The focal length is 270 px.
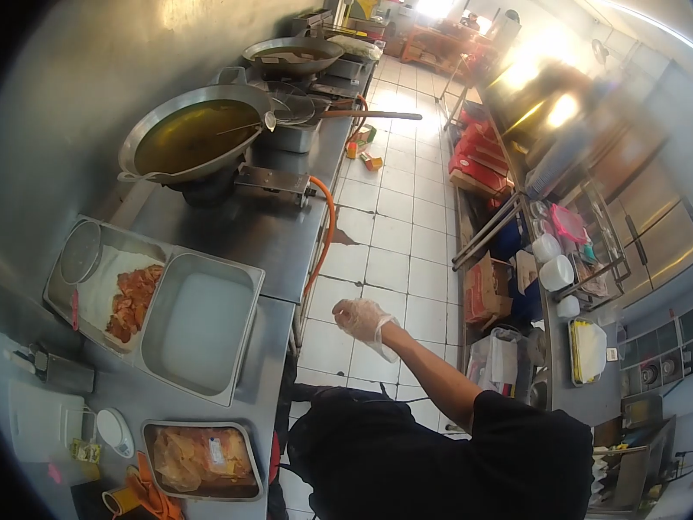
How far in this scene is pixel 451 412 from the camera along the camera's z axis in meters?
0.395

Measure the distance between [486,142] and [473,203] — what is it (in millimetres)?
660

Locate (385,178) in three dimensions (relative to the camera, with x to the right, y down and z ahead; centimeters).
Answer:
(33.3, -70.9, 222.0)

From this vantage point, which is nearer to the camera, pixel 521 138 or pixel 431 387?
pixel 431 387

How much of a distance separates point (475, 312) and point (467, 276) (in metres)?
0.291

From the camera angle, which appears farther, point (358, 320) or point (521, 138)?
point (521, 138)

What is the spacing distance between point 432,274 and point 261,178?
139.8cm

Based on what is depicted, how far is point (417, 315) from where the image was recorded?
1682 mm

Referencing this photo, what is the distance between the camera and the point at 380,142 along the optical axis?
8.109 feet

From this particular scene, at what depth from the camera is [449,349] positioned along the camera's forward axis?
1557 mm

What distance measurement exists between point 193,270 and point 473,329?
151.2 cm

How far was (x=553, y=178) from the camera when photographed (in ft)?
3.305

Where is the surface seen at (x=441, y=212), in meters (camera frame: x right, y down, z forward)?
(0.787, -0.403, 2.104)

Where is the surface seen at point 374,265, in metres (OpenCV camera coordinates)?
(0.186, 0.039, 1.794)

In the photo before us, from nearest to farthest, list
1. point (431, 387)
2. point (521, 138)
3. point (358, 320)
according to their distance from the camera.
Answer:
point (431, 387)
point (358, 320)
point (521, 138)

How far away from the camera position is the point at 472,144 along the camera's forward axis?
2.054 m

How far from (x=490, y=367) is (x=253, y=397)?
1.129 m

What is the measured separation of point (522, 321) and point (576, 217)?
3.247ft

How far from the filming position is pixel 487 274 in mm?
1360

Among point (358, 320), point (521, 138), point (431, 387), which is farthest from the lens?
point (521, 138)

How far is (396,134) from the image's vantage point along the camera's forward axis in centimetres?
265.1

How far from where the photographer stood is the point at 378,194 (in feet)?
6.944
